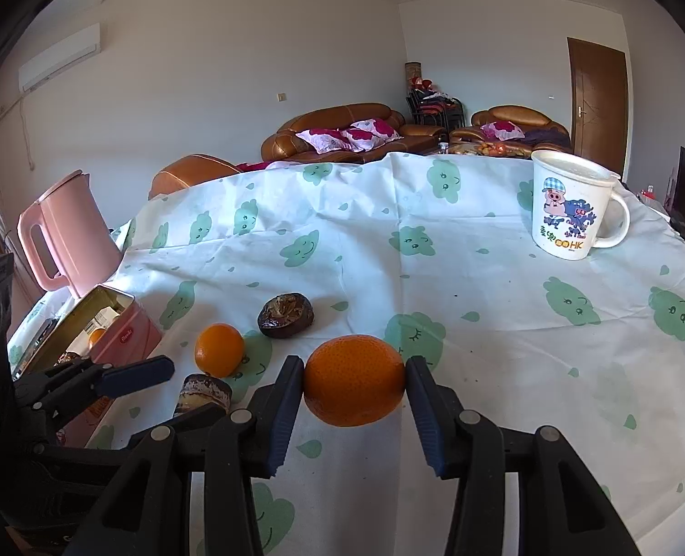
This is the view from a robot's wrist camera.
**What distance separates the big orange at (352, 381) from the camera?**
The big orange at (352, 381) sits about 10.2 cm away.

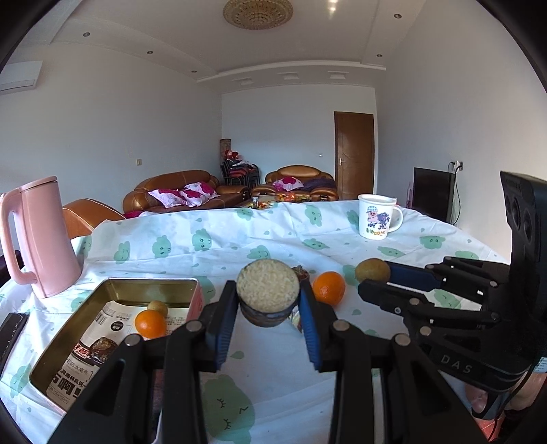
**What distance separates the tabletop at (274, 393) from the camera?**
The tabletop at (274, 393) sits about 13.8 cm away.

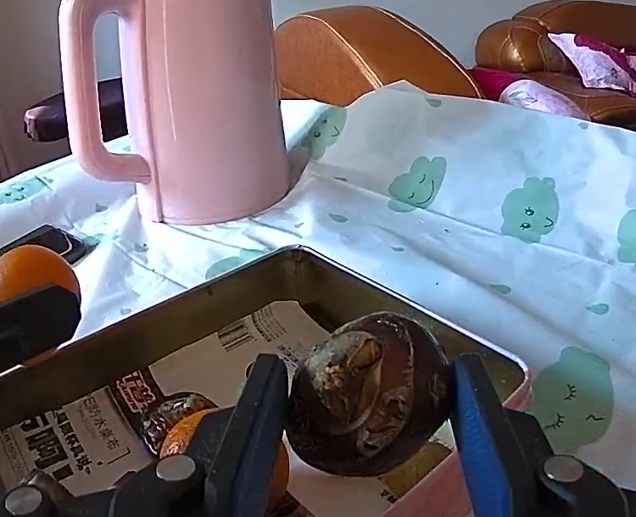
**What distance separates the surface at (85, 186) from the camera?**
The surface at (85, 186) sits about 45.0 cm away.

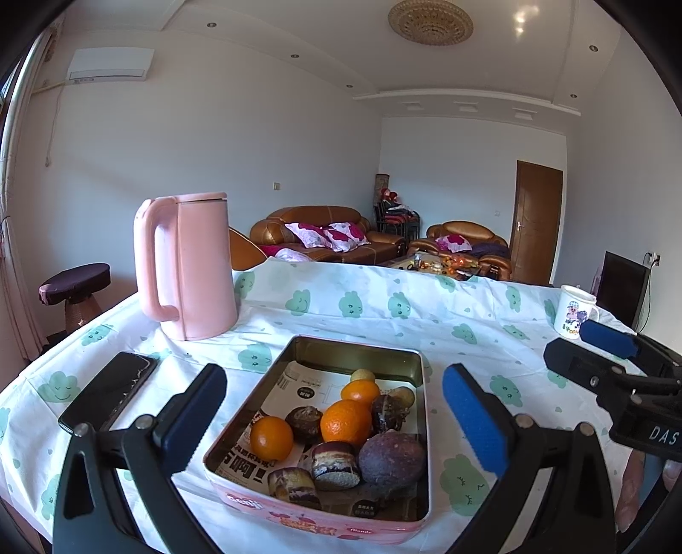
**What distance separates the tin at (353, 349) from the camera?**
The tin at (353, 349) sits about 29.2 cm away.

